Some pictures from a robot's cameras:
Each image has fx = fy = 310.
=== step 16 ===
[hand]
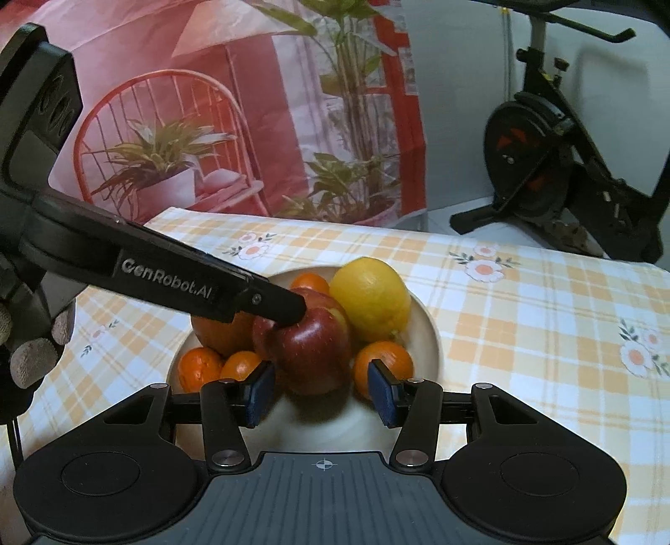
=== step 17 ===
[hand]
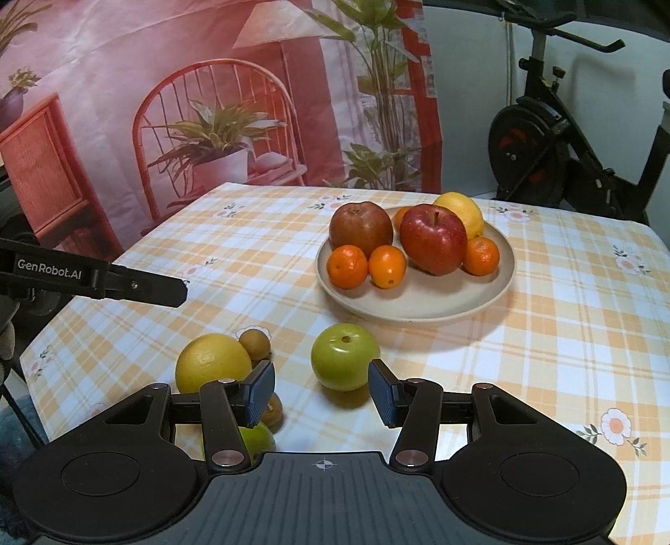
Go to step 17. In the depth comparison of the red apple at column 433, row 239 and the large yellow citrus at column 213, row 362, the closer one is the large yellow citrus.
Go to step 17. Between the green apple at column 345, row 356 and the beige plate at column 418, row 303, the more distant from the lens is the beige plate.
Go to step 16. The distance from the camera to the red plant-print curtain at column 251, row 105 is 24 inches.
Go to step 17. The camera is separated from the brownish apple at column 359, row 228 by 11 inches.
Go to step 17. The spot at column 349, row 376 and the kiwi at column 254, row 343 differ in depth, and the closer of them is the spot at column 349, row 376.
